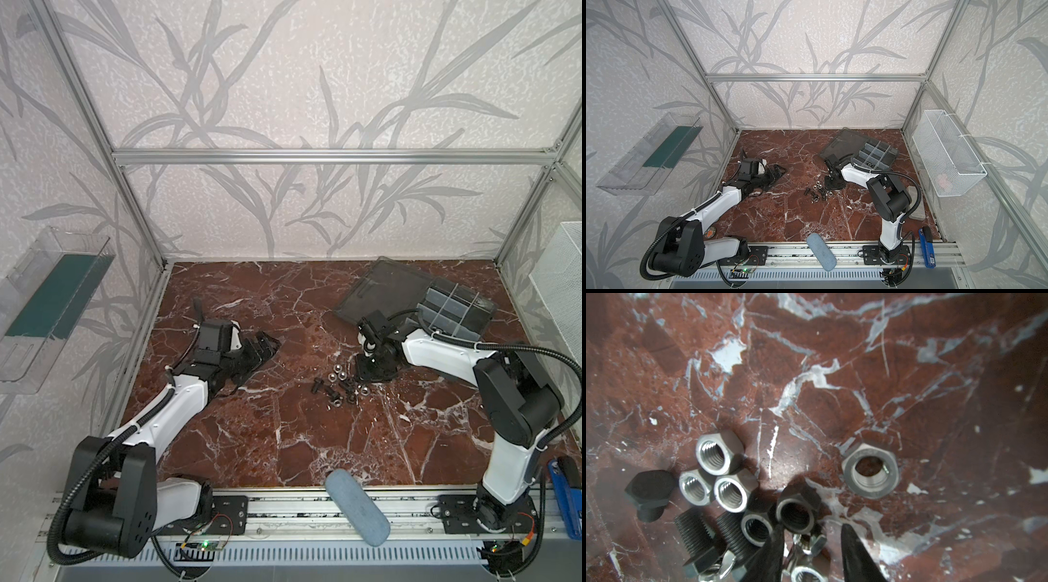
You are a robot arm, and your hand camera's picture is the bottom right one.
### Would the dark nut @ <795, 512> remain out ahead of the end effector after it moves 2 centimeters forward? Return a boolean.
False

